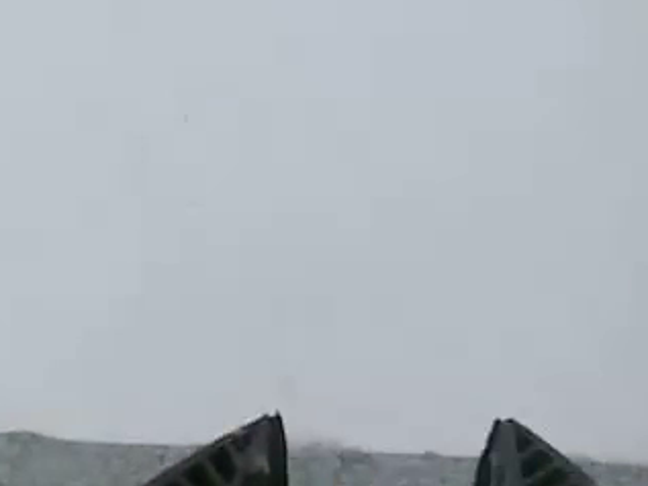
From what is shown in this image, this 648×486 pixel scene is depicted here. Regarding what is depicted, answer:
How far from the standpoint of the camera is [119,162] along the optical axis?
16.67 inches

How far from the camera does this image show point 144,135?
1.358 ft

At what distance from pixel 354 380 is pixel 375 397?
14 millimetres

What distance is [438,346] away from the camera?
0.451m

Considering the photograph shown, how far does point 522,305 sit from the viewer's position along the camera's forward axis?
0.430 meters

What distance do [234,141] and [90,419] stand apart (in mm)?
198

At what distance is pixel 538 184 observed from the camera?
1.292 ft

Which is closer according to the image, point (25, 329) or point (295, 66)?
point (295, 66)

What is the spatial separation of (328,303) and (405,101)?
0.115 m

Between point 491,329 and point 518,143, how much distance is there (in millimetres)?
100

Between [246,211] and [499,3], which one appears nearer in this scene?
[499,3]

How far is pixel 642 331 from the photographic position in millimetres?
425

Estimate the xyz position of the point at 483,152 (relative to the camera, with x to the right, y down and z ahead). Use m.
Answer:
(0.068, -0.039, 0.390)

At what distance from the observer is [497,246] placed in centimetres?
41.6

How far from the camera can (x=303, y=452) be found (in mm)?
463

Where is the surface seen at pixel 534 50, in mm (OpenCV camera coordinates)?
(83, -76, 362)

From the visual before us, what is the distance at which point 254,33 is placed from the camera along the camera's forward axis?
380 millimetres

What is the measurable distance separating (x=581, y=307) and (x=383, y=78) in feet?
0.471

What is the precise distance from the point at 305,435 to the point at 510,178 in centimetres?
17.5

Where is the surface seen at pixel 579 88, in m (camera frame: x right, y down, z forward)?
(0.102, -0.062, 0.367)
